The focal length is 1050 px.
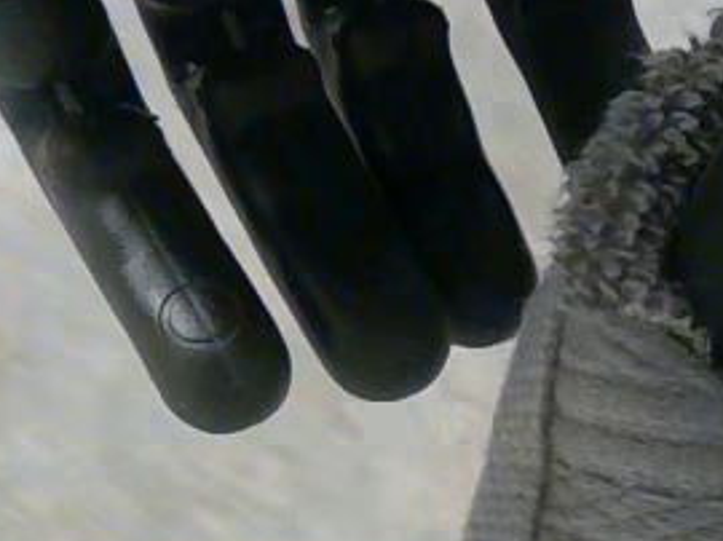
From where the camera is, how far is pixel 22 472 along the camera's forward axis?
0.65 meters

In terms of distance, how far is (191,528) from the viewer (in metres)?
0.66

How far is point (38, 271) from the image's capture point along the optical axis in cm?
66.8

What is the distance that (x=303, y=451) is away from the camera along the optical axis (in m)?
0.67

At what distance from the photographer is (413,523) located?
2.207ft
